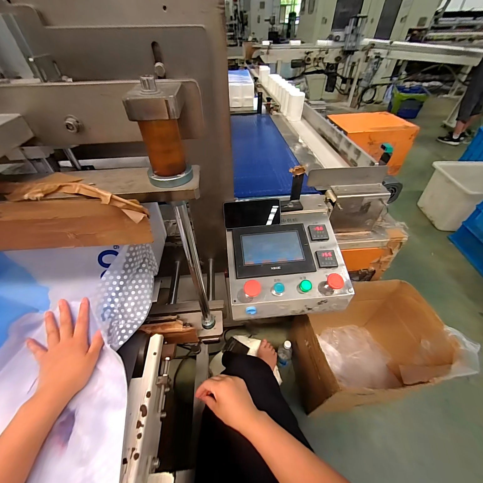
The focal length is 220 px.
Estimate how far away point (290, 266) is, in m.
0.551
